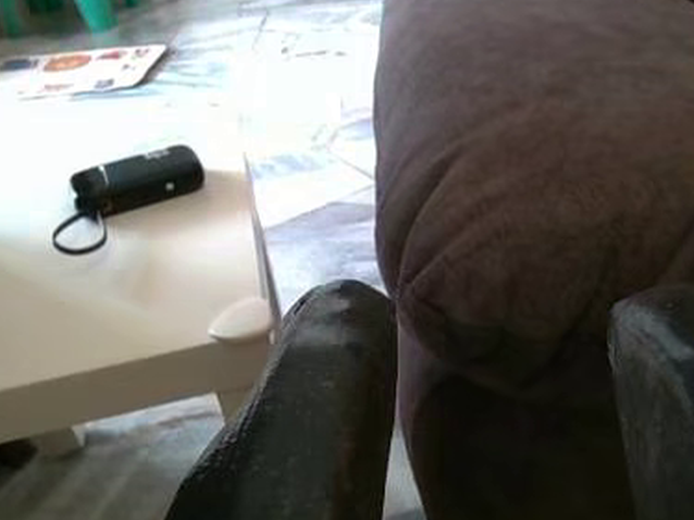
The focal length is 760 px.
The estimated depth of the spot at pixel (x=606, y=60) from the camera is 31 cm.
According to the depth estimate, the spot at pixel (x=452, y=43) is 37 cm from the camera.
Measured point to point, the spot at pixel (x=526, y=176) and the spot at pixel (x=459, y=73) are 9 cm apart.
